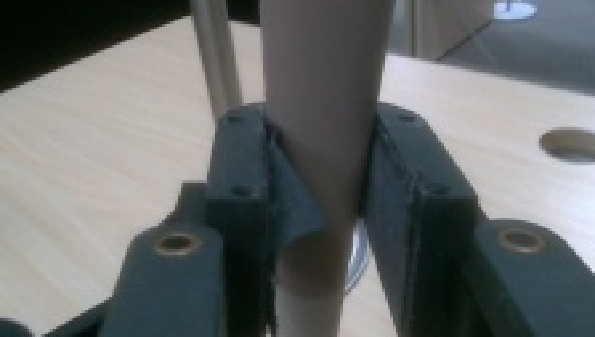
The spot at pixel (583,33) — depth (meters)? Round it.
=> Approximately 2.12 m.
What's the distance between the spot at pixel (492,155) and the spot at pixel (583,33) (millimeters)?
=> About 1953 mm, straight-line.
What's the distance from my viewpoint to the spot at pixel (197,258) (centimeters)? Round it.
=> Close to 7 cm.
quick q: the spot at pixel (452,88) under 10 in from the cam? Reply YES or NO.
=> NO
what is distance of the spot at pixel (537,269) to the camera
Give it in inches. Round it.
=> 3 in from the camera.
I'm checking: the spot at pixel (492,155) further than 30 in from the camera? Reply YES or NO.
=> NO
